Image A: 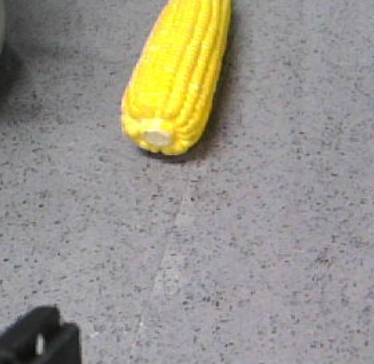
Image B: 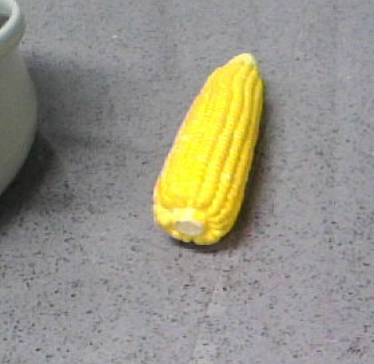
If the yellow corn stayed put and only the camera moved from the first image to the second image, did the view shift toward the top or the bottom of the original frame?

the top

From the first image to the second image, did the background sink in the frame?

yes

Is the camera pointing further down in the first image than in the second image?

yes

